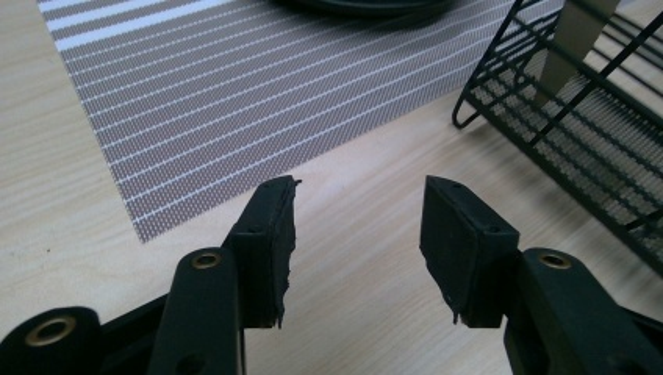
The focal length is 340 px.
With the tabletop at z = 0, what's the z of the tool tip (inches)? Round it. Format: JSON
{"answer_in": 2}
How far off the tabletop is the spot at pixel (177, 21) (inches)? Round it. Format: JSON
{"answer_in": 0}
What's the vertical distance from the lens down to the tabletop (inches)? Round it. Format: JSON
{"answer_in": 6}
